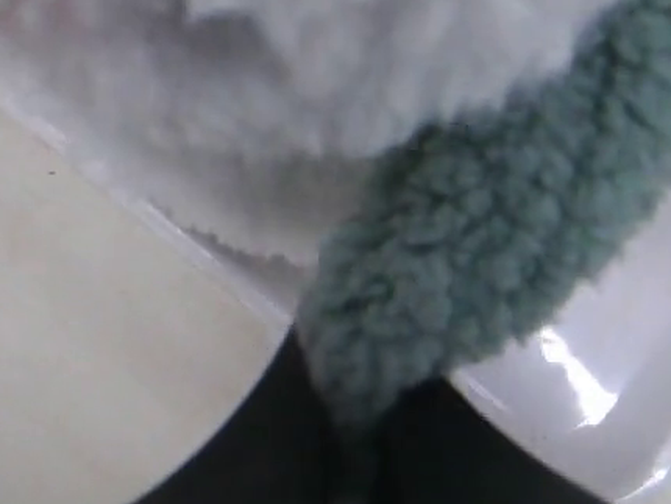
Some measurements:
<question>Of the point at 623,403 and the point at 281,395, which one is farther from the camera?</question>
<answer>point at 623,403</answer>
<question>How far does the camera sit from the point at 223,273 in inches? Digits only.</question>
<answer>8.0</answer>
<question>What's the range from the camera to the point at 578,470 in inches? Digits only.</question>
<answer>7.6</answer>
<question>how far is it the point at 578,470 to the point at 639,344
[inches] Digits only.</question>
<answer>1.4</answer>
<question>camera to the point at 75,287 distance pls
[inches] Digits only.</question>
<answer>8.1</answer>
